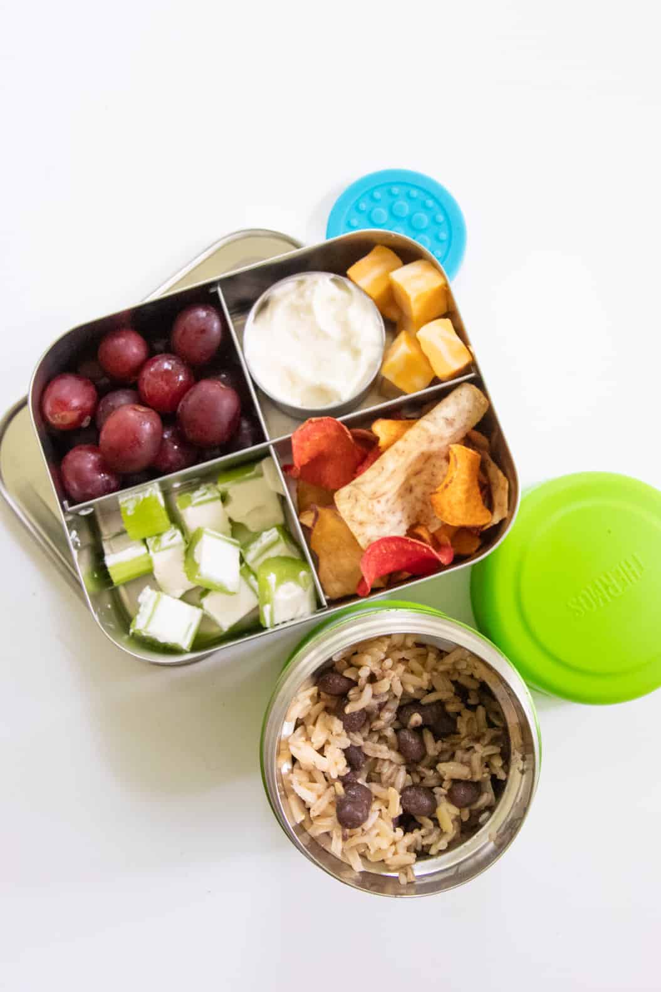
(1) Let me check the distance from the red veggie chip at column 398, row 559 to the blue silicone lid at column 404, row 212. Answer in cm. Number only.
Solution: 16.3
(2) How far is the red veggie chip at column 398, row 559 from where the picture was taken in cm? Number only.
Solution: 40.8
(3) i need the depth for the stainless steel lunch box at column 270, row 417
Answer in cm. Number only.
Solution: 45.0
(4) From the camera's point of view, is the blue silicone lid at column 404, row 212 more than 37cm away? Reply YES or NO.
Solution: YES.
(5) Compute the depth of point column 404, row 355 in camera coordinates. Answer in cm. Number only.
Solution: 42.0
